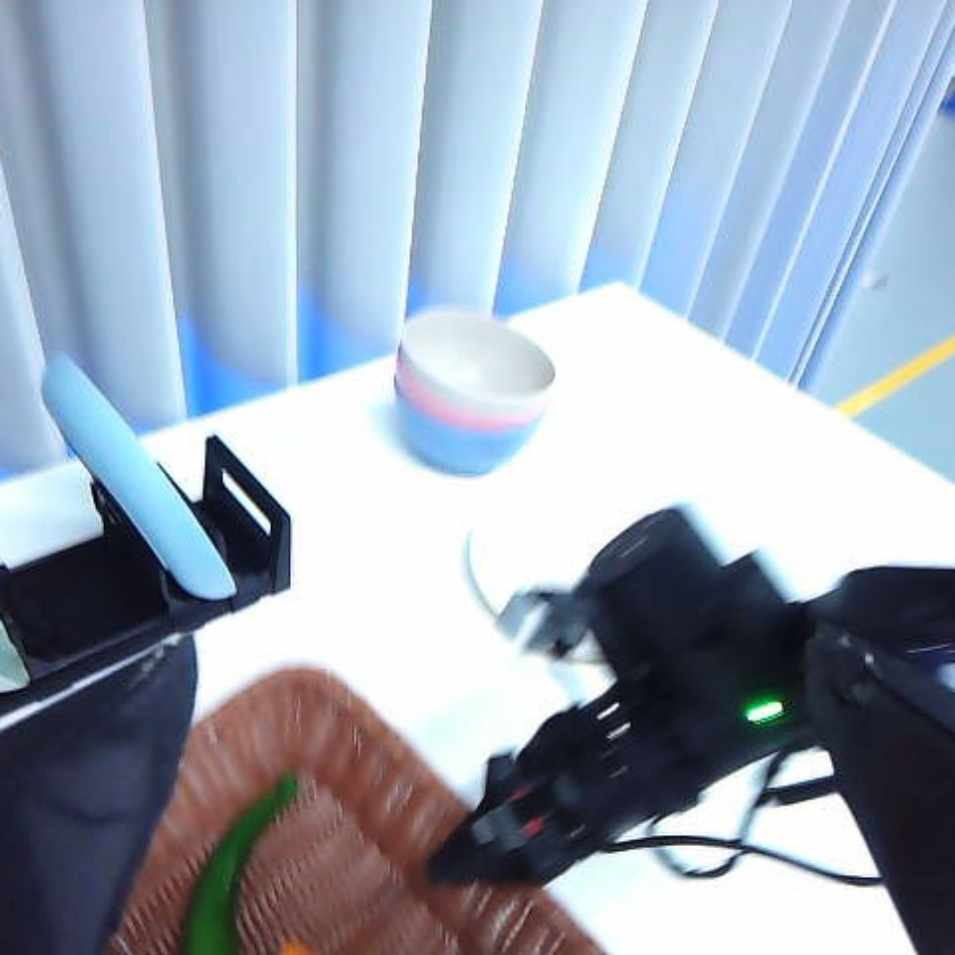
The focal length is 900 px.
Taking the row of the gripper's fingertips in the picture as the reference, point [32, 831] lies below it.
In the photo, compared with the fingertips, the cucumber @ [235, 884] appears lower.
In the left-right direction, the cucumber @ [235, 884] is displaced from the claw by 25mm to the left.
